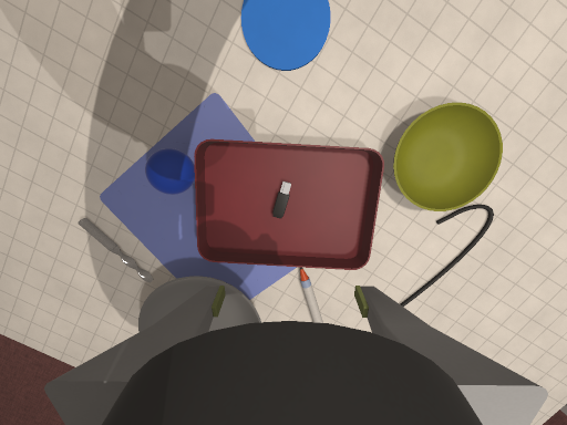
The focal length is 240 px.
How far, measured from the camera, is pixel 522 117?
0.983 feet

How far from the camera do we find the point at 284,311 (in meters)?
0.372

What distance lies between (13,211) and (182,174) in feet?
0.916

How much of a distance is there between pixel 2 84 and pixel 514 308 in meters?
0.779

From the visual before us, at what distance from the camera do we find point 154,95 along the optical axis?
299 mm

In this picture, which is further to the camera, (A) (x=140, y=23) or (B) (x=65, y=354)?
(B) (x=65, y=354)

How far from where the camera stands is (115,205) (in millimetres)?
333

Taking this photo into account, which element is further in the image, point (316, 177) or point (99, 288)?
point (99, 288)

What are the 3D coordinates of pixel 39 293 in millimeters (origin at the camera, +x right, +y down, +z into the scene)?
(-383, 128, 370)

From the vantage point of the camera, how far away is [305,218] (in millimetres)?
331

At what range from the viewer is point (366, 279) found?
357 millimetres

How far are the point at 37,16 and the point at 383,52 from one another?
414mm

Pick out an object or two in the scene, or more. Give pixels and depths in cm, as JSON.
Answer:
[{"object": "ball", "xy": [169, 170], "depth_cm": 26.7}, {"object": "tray", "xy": [312, 211], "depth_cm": 32.9}, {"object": "plug", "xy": [281, 200], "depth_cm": 31.4}, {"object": "marker", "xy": [310, 297], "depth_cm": 34.8}, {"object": "bowl", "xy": [447, 156], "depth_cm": 30.8}, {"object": "coaster", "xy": [286, 31], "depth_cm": 27.6}]

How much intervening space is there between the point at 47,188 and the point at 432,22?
0.541m

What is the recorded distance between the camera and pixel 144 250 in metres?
0.350

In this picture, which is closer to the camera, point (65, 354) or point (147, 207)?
point (147, 207)

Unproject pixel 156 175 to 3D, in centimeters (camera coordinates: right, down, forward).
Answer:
(-14.3, -4.2, 26.6)

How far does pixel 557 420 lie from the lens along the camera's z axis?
1445 millimetres
